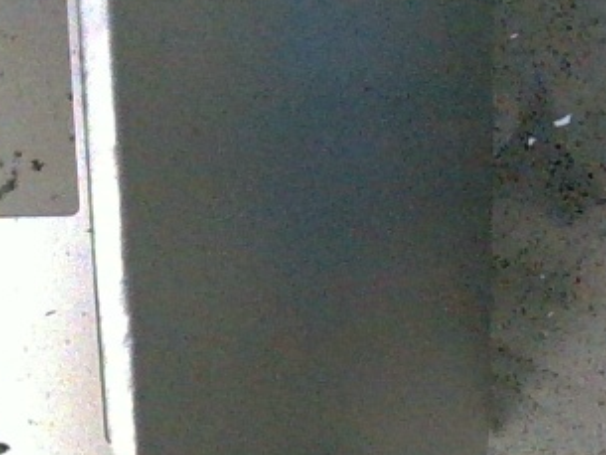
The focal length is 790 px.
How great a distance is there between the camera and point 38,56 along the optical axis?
0.792 ft

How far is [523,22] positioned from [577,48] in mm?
21

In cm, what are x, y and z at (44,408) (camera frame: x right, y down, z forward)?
(-7.9, 5.6, 24.2)

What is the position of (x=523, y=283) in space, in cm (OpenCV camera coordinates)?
(7.5, 1.9, 26.6)

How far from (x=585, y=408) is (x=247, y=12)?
0.231 meters

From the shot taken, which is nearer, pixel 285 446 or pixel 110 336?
pixel 110 336

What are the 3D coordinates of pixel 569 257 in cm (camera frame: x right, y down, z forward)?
(9.2, 1.0, 26.8)

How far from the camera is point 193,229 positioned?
7.2 centimetres

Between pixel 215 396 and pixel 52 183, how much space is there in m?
0.182

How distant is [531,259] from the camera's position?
0.873ft

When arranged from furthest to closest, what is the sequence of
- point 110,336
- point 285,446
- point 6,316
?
point 6,316 > point 285,446 > point 110,336

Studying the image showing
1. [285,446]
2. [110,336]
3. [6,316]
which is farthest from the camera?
[6,316]

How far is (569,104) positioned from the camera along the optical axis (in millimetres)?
267

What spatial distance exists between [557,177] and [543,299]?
0.041 metres

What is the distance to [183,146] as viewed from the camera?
71 mm

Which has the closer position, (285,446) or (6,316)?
(285,446)

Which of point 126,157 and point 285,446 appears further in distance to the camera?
point 285,446

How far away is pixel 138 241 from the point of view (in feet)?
0.214

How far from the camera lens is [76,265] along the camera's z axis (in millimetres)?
243

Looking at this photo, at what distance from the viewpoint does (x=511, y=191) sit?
0.265 metres

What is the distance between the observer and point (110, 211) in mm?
64
